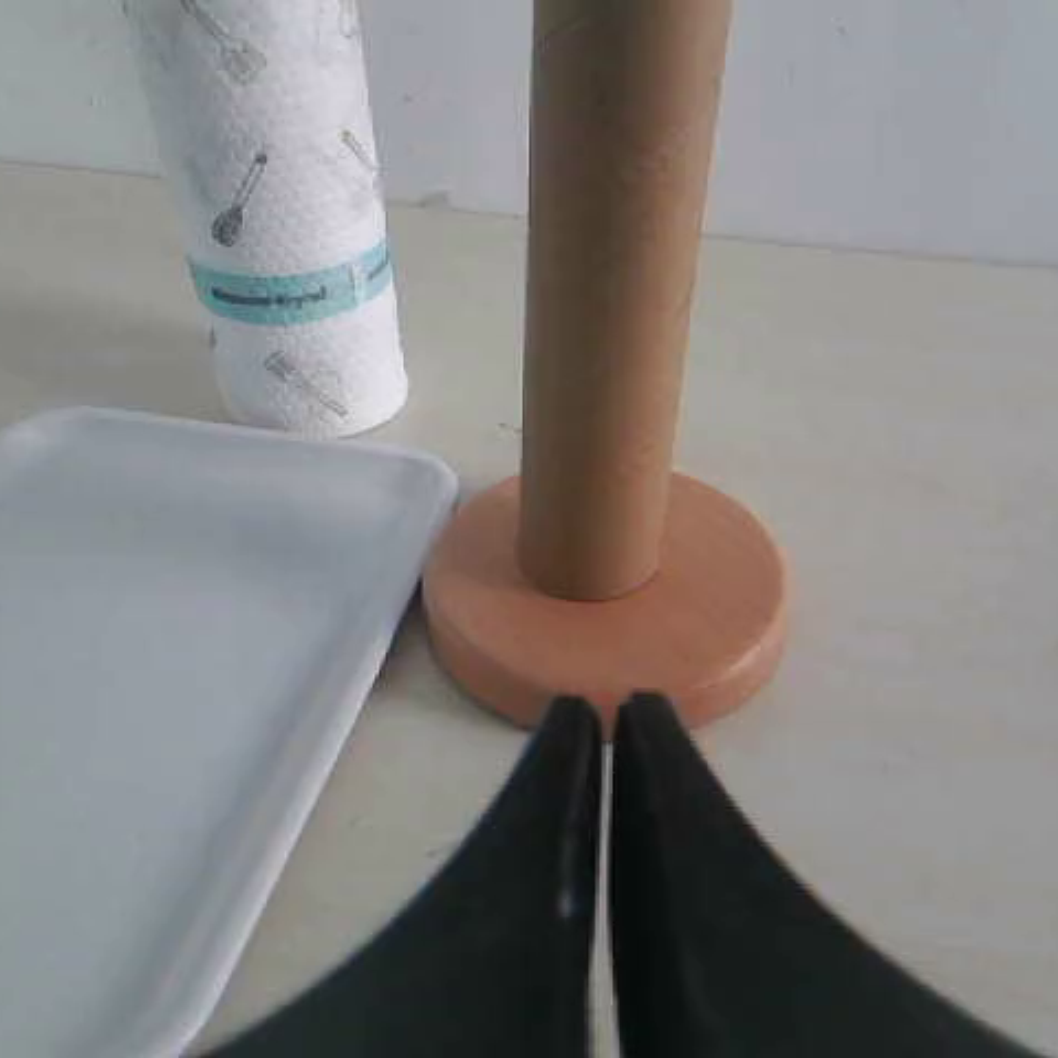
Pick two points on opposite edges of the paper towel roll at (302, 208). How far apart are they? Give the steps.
Real size ≈ 7.6 cm
Edges: (183, 225), (382, 198)
Apparent size = √((382 - 183)² + (225 - 198)²) = 201 px
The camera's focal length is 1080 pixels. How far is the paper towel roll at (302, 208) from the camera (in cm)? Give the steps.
Depth = focal length × real size / apparent size = 1080 × 7.6 / 201 = 40.8 cm
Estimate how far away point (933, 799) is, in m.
0.33
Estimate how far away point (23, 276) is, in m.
0.59
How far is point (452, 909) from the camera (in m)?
0.08
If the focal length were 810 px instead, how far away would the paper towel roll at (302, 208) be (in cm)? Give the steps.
Depth = focal length × real size / apparent size = 810 × 7.6 / 201 = 30.6 cm
